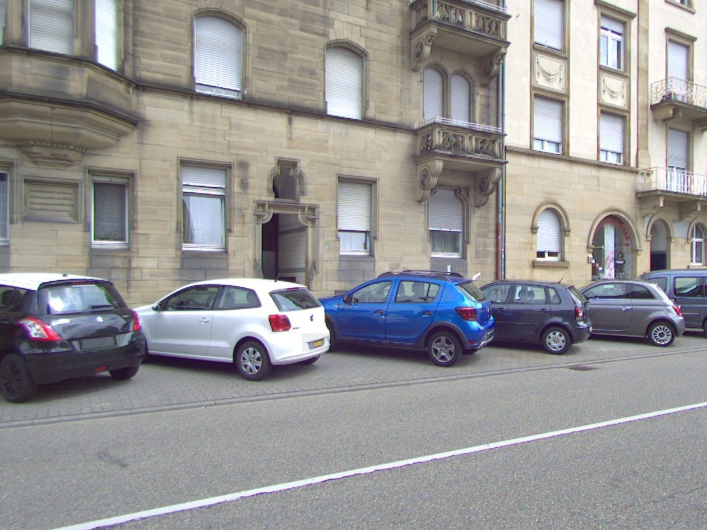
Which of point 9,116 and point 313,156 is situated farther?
point 313,156

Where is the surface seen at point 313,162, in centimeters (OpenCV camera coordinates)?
(-109, -271, 1527)

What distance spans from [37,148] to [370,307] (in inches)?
309

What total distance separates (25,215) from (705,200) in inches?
997

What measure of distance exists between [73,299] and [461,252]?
12343 millimetres

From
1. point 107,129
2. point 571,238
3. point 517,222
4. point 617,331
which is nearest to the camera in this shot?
point 107,129

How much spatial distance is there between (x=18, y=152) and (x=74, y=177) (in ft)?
3.62

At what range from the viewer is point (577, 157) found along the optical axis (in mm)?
19935

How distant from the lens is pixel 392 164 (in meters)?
16.4

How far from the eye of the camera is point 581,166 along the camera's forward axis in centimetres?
2013

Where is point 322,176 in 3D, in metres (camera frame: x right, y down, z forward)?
(-0.82, -2.33, 15.34)

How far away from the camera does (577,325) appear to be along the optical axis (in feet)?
36.5

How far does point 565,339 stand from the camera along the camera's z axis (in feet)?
36.7

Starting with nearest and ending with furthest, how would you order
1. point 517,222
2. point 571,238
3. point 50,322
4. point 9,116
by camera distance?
1. point 50,322
2. point 9,116
3. point 517,222
4. point 571,238

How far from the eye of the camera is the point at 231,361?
945 centimetres

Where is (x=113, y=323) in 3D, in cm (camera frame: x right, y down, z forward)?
(-325, 77, 774)

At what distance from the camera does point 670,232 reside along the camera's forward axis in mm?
22543

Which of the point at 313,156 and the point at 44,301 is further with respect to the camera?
the point at 313,156

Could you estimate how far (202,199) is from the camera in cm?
1466

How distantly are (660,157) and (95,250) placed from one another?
841 inches

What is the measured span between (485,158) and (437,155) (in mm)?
1737

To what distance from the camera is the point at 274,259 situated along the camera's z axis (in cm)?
1756

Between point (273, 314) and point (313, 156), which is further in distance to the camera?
point (313, 156)
